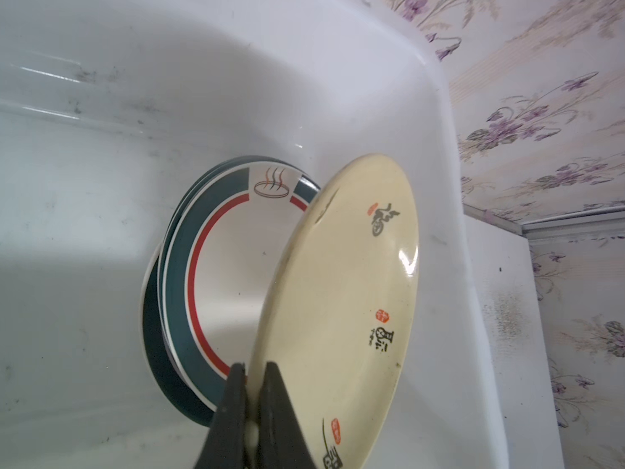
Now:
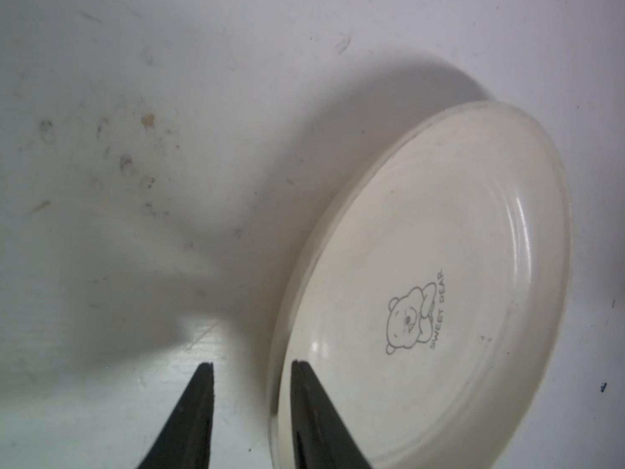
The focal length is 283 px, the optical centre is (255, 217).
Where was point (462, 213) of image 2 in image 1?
out of view
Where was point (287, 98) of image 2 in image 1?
out of view
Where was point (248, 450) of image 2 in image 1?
out of view
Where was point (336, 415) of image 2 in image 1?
on the gripper
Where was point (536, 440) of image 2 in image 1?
out of view
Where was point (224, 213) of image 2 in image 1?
out of view
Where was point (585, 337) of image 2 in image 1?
out of view
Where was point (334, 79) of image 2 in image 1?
out of view
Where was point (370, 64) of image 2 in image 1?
out of view
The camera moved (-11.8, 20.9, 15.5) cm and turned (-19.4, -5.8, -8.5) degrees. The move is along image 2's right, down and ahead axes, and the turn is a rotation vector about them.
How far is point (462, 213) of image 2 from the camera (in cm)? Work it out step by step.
Match in image 1: out of view, so can't triangulate
Depth by eye: about 14.7 cm
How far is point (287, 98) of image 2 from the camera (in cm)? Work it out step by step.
Match in image 1: out of view, so can't triangulate
Depth by eye: about 10.5 cm
